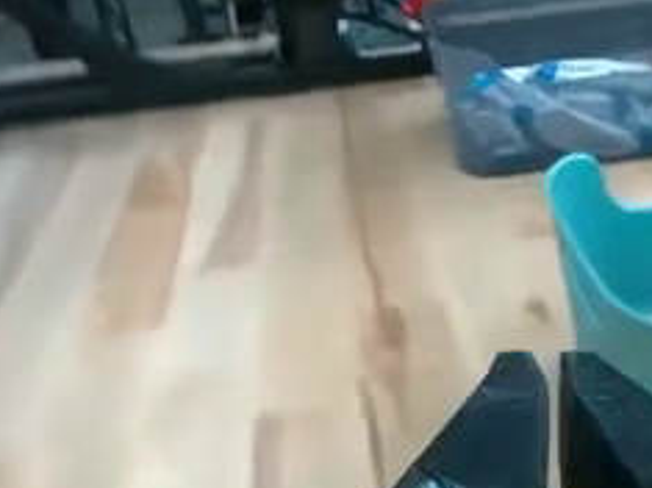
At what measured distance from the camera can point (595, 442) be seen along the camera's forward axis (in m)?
0.08

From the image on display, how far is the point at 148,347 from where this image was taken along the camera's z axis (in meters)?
0.42

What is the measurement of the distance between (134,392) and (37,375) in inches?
2.02

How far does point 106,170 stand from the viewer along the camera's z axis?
637 mm

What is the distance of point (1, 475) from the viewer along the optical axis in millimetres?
361

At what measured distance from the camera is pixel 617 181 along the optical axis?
1.658ft

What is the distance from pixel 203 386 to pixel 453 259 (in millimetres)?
141

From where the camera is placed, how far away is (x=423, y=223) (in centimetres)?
49.5

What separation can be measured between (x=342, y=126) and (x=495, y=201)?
0.576ft

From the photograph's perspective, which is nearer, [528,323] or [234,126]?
[528,323]

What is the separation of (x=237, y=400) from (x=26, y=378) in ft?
0.33

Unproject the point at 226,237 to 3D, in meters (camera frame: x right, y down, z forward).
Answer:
(-0.052, -0.004, 0.517)

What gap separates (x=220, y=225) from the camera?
1.738ft

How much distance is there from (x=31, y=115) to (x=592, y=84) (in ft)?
1.44

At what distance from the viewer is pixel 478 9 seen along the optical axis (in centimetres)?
62.6

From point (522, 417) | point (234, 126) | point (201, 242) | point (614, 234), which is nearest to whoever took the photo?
point (522, 417)

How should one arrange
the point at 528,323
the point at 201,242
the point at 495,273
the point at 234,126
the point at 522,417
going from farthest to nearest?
the point at 234,126, the point at 201,242, the point at 495,273, the point at 528,323, the point at 522,417

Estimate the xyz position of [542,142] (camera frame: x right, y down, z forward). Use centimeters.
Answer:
(12.9, -6.1, 52.8)

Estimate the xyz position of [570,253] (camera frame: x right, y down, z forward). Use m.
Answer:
(0.081, 0.003, 0.291)

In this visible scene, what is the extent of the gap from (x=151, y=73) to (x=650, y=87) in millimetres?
393

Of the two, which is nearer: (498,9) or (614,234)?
(614,234)

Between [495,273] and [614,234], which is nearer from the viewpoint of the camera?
[614,234]

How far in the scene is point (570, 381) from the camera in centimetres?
9.3
